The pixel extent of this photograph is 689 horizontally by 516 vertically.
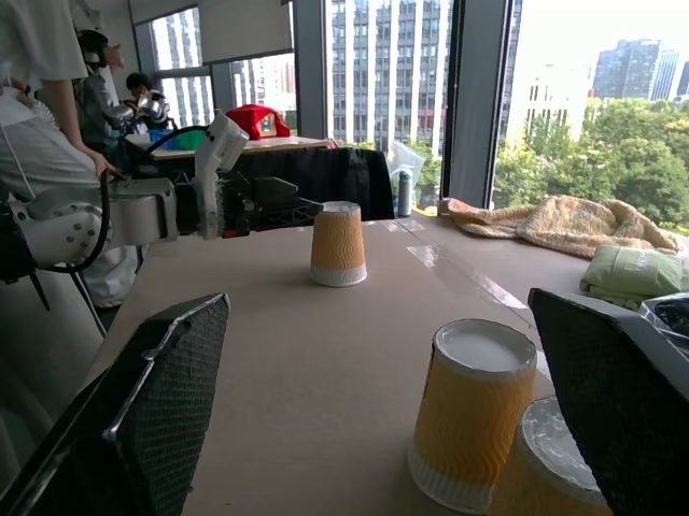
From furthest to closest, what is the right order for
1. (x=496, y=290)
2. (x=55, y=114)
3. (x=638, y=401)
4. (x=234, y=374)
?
(x=55, y=114), (x=496, y=290), (x=234, y=374), (x=638, y=401)

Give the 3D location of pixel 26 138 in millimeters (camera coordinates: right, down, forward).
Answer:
(-701, -274, 946)

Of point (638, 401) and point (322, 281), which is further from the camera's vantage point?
point (322, 281)

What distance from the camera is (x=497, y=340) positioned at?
0.239 m

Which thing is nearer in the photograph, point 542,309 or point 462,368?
point 542,309

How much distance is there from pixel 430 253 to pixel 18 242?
47.2 centimetres

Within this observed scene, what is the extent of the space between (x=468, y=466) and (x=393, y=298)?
260 mm

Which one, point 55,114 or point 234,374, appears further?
point 55,114

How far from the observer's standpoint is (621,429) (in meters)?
0.069

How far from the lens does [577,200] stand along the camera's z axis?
71.0cm

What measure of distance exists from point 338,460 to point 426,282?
0.287 m

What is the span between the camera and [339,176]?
1.060 meters

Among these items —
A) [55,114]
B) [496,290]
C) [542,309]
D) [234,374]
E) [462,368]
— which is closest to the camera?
[542,309]

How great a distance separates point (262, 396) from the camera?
32.5 cm

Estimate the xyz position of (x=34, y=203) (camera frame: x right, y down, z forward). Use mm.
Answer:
(-249, -46, 346)

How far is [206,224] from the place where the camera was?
40.1cm

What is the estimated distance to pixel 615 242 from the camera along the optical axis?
1.926ft

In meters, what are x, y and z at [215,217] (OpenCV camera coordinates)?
(-0.116, -0.040, 0.402)

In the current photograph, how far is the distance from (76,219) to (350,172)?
0.772 metres

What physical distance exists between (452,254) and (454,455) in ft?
1.337

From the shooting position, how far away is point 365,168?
1.064 meters

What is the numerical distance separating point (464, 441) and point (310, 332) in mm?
208

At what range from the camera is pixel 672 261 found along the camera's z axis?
460mm
